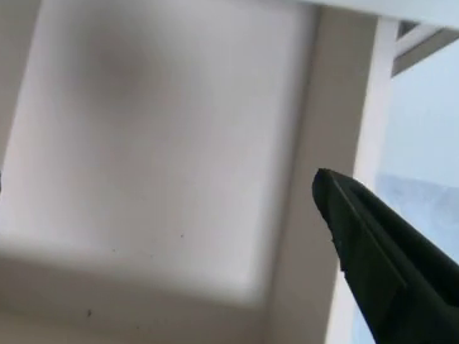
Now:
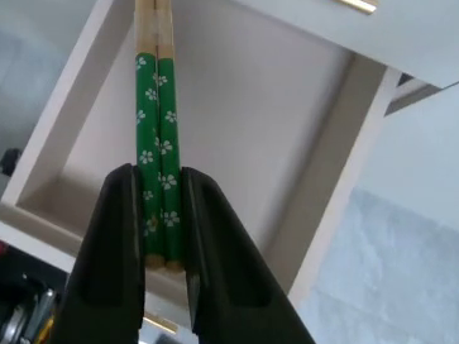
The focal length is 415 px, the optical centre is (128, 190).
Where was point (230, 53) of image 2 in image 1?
[166, 43]
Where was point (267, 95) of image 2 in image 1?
[224, 86]
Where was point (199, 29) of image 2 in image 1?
[119, 21]
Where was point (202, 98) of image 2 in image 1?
[144, 107]
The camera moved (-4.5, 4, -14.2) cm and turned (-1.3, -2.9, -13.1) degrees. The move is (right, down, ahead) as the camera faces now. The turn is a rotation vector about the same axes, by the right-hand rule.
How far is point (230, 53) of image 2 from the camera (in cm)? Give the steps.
In image 1: (166, 43)
Lens distortion: small
Corrected for the turn = (166, 43) rotated by (1.3, 2.9, 13.1) degrees = (222, 46)
Parallax in x = 222 - 230 = -8 px, too small to triangulate
Depth ~ 58.6 cm
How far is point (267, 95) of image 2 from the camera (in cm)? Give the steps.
In image 1: (224, 86)
Lens distortion: small
Corrected for the turn = (224, 86) rotated by (1.3, 2.9, 13.1) degrees = (270, 102)
Parallax in y = 102 - 95 = 7 px, too small to triangulate
Depth ~ 58.7 cm
